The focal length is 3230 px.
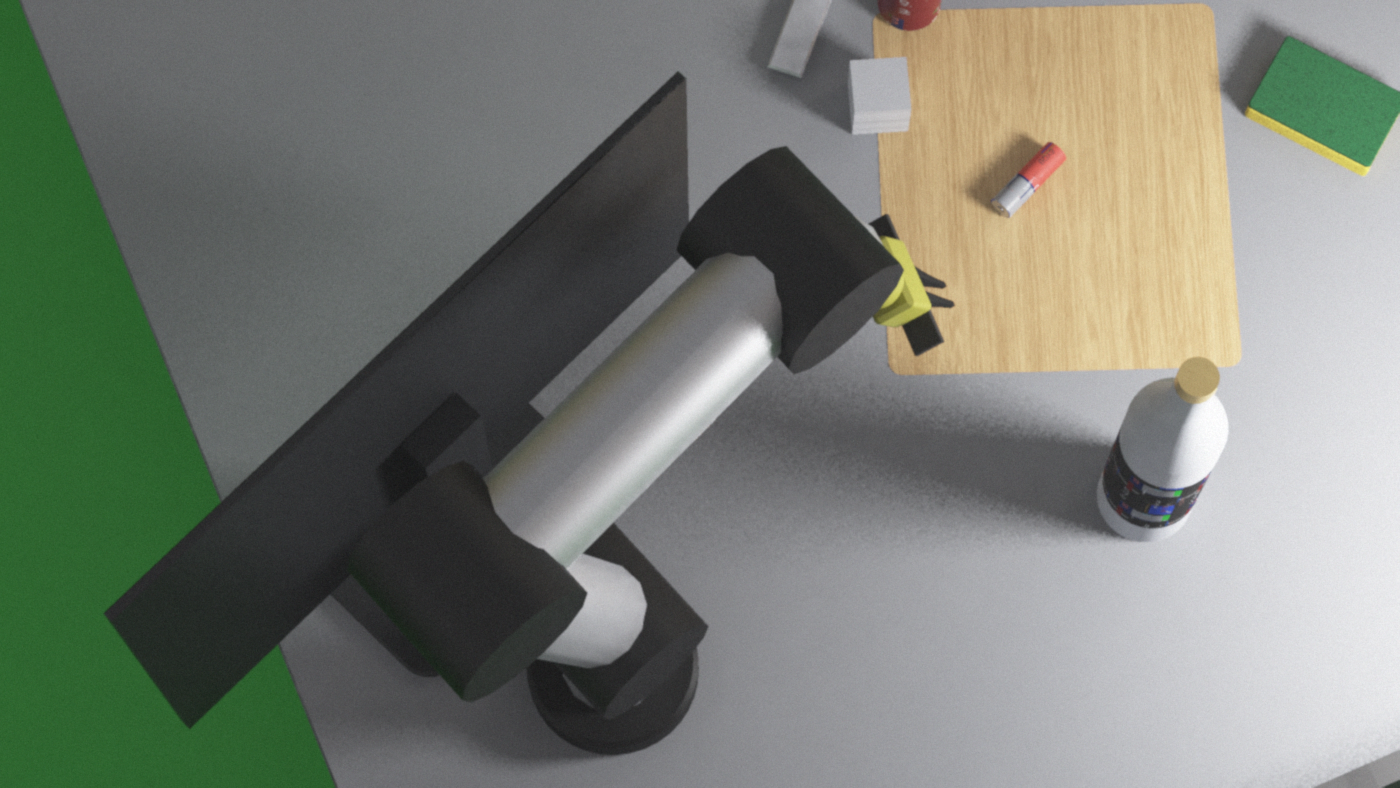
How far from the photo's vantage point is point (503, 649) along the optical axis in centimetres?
195.6

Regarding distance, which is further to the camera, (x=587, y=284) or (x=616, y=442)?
(x=587, y=284)

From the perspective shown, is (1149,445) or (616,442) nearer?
(616,442)

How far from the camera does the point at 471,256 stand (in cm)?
263.5

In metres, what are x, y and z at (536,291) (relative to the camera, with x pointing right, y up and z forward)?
(-0.116, 0.073, 2.284)

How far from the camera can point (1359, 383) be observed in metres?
2.598

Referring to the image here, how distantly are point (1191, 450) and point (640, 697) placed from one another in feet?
1.454

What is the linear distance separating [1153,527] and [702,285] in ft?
1.959

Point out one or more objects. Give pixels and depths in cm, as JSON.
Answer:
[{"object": "battery", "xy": [1028, 179], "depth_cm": 263.1}, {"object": "block", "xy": [879, 95], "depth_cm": 262.7}]

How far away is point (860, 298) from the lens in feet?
6.846

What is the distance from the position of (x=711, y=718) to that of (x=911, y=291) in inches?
17.62

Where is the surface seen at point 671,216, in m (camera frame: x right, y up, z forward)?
(-0.021, 0.133, 2.412)

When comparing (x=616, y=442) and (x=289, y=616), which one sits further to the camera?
(x=289, y=616)

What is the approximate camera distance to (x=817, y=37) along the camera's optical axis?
269.0cm

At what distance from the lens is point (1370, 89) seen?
265.0 cm

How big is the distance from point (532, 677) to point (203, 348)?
15.47 inches

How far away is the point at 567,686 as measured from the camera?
2487 millimetres

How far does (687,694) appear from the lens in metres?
2.485
